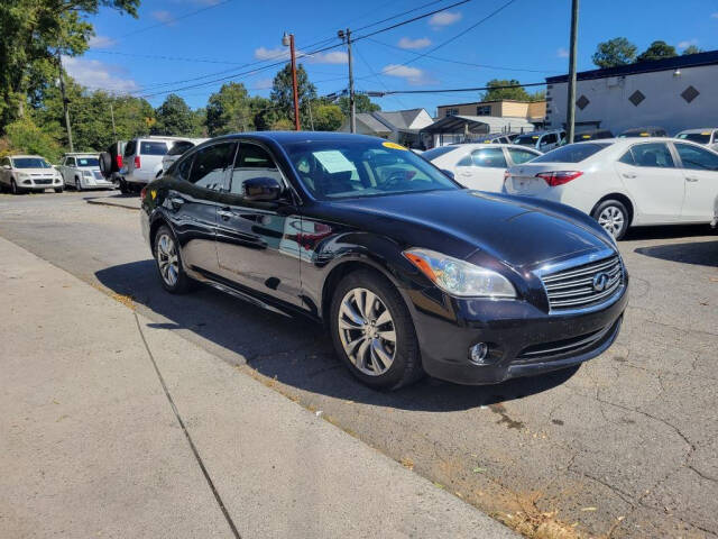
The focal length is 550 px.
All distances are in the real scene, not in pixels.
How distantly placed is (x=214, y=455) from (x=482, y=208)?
2.24 metres

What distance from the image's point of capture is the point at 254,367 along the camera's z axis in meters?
3.82

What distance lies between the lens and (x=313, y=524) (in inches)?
86.0

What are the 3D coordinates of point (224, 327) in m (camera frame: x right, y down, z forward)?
(-1.13, 0.49, 4.66)

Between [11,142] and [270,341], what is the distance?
126 feet

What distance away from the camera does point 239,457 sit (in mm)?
2668

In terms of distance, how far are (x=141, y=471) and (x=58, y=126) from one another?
161ft

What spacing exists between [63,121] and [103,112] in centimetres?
1672

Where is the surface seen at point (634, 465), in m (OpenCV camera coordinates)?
(1.28, 0.91, 2.56)

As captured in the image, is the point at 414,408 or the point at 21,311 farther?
the point at 21,311

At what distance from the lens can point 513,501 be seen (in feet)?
7.64

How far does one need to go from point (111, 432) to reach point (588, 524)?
235 centimetres

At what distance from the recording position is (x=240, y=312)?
5043mm

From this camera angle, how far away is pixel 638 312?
469 centimetres

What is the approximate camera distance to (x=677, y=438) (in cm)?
277

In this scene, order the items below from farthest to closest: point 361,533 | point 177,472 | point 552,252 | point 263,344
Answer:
point 263,344 > point 552,252 > point 177,472 > point 361,533

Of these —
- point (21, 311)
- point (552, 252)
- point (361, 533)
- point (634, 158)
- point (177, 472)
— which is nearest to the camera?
point (361, 533)

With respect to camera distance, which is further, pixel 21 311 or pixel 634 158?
pixel 634 158

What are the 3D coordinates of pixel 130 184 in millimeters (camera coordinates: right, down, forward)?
(-7673, -2847, 18547)

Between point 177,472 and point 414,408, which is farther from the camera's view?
point 414,408

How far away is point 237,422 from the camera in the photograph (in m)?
3.01

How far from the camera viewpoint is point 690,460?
101 inches

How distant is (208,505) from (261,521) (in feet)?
0.88
